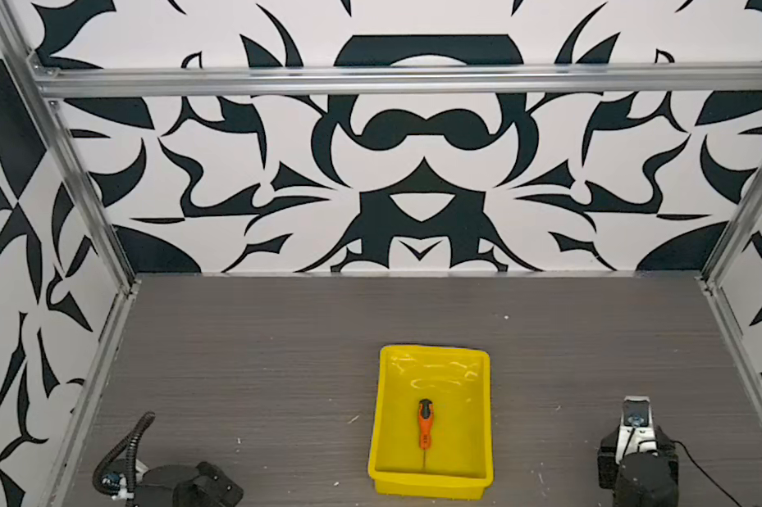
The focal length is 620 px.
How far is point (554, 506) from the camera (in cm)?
93.2
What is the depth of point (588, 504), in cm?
92.8
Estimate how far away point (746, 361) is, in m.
1.166
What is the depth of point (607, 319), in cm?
119.0
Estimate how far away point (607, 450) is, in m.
0.863
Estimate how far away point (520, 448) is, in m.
0.922
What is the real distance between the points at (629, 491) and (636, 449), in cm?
9.4
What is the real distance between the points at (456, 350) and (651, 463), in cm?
38.4
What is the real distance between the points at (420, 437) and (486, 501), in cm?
14.2
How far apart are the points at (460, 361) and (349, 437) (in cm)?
23.0
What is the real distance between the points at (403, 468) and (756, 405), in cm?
63.9
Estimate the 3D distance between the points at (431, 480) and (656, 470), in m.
0.305
